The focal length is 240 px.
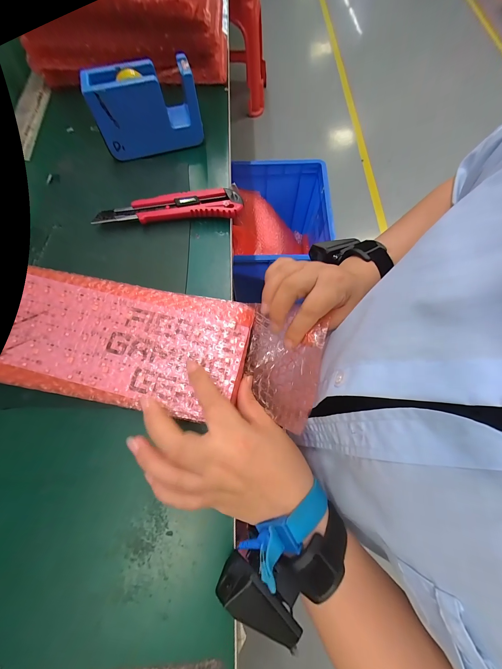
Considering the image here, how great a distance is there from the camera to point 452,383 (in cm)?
13.4

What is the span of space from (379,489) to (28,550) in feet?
0.962

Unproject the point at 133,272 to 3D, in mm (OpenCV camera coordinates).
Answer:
(-148, -78, 305)

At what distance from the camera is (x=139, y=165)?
13.36 inches

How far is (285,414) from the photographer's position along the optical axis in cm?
21.9

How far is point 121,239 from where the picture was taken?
0.297 metres

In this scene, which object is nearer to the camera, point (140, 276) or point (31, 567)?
point (31, 567)

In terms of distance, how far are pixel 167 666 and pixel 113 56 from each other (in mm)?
686

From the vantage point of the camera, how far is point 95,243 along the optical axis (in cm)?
30.5

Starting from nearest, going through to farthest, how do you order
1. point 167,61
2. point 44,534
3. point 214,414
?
point 214,414
point 44,534
point 167,61

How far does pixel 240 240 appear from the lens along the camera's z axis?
0.857 m

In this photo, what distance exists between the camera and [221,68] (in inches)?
14.88

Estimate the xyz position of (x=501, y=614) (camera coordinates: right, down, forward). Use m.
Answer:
(0.102, 0.114, 0.098)

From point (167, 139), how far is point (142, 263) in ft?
0.576

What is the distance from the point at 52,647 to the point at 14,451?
155 mm

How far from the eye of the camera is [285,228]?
101.1cm

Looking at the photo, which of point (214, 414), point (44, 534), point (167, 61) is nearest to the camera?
point (214, 414)

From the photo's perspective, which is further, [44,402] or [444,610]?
[44,402]

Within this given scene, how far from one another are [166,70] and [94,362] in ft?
1.495

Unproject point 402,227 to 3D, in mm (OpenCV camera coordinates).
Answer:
(193, -135, 307)

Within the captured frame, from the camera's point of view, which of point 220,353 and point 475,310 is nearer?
point 475,310

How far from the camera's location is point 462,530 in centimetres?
11.2

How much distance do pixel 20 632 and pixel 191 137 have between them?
0.532 metres
